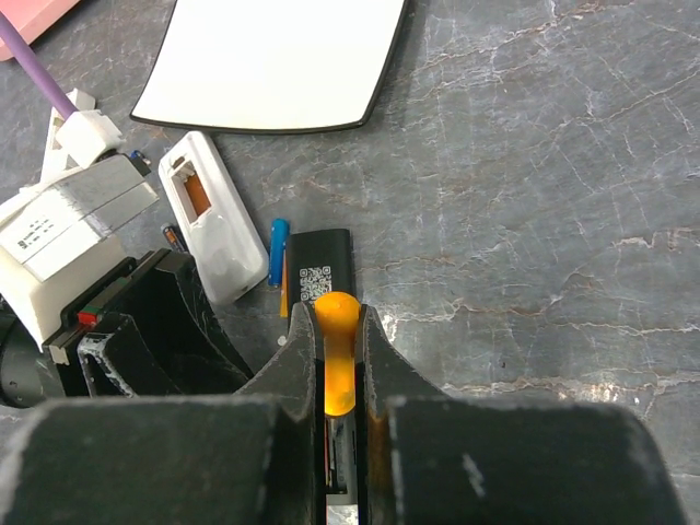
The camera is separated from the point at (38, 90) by 0.456 m.
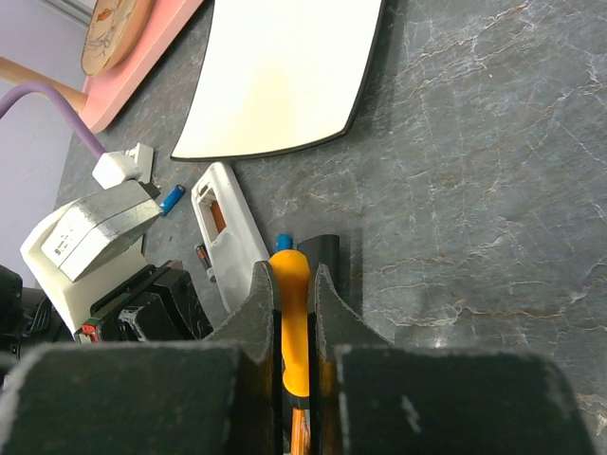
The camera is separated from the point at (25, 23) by 0.717 m.
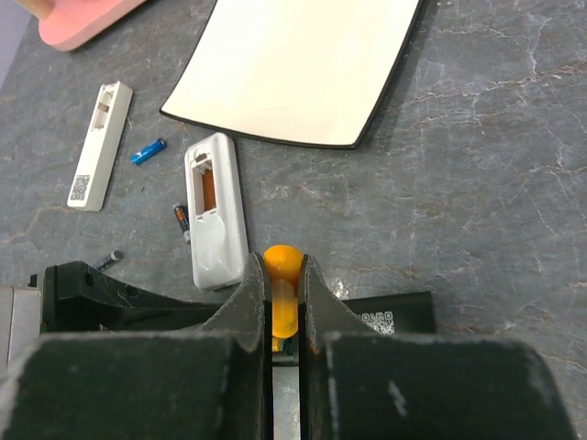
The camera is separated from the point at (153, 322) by 0.238 m.
